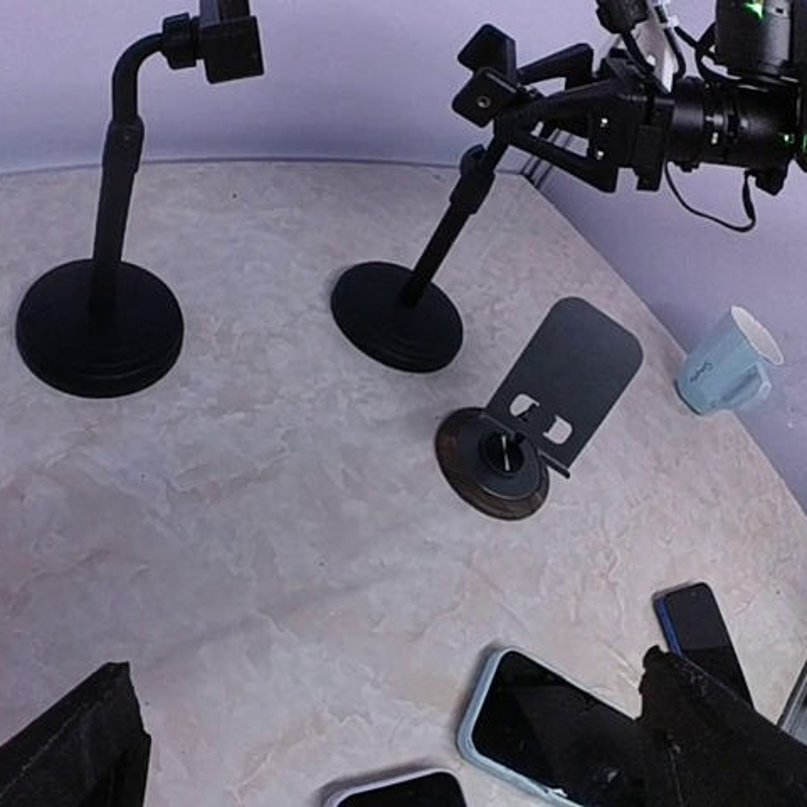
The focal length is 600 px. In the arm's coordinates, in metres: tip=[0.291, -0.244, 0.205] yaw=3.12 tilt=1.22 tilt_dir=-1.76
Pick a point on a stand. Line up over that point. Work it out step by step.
Stand: at (100, 327)
Where the gripper would land: (217, 778)
Gap right in the picture ≈ -0.114 m
Gap up in the picture ≈ 0.238 m
Picture right, in the arm's axes = (cos(yaw), sin(yaw)) = (cos(3.12), sin(3.12)) = (-1.000, 0.022)
Picture up, in the arm's axes = (-sin(yaw), cos(yaw)) = (-0.022, -1.000)
Move = gap right · picture right + gap up · picture up = -0.114 · (-1.000, 0.022) + 0.238 · (-0.022, -1.000) = (0.109, -0.241) m
New position = tip + move = (0.291, -0.244) + (0.109, -0.241) = (0.400, -0.485) m
Distance to move = √(0.109² + (-0.241)²) = 0.265 m
Already lined up (within 0.02 m)? 0.265 ≥ 0.02, so no
